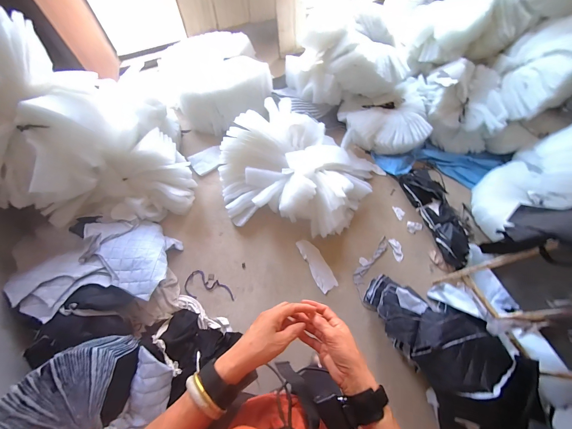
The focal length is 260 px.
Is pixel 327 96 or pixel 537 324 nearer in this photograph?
pixel 537 324

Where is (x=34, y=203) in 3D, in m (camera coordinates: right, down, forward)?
(-1.131, -0.048, 1.171)

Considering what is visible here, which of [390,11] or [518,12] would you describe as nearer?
[518,12]

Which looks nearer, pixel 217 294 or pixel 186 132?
pixel 217 294

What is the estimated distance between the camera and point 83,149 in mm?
1167

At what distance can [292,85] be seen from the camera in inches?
66.63

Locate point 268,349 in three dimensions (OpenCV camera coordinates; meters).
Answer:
(-0.024, 0.192, 0.370)

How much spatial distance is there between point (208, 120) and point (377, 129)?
1.01m

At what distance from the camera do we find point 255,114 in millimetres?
1337

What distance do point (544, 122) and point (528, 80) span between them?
0.815 feet

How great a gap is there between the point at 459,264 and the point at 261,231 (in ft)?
3.40

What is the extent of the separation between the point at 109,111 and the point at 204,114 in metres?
0.48

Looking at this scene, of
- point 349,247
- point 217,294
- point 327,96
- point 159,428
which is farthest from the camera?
point 327,96

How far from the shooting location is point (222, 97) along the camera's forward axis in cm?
147.0

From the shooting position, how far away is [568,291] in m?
0.78

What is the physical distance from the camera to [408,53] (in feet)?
5.21

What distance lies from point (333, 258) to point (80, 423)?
3.943 feet

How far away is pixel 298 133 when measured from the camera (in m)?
1.33

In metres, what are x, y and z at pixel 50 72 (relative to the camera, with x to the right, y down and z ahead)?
(-1.003, -0.605, 1.112)

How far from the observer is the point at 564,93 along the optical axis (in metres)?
1.27

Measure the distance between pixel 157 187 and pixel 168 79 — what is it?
73.3 centimetres

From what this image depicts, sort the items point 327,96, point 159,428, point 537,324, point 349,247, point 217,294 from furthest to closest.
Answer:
point 327,96
point 349,247
point 217,294
point 537,324
point 159,428

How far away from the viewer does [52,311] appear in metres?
1.04
